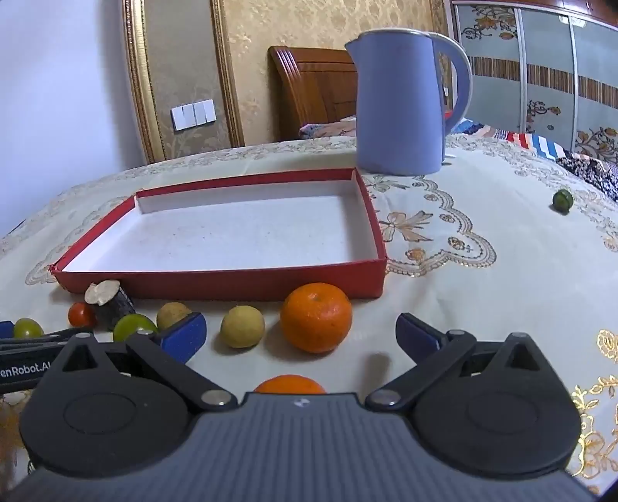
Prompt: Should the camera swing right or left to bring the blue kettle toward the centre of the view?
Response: right

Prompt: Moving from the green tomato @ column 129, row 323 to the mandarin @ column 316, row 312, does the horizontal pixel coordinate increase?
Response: yes

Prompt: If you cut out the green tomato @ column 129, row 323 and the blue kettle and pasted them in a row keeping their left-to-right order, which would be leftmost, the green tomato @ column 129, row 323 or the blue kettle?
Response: the green tomato

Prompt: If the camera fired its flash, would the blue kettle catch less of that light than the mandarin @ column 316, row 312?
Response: yes

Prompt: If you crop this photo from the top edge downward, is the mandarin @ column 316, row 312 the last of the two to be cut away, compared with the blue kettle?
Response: yes

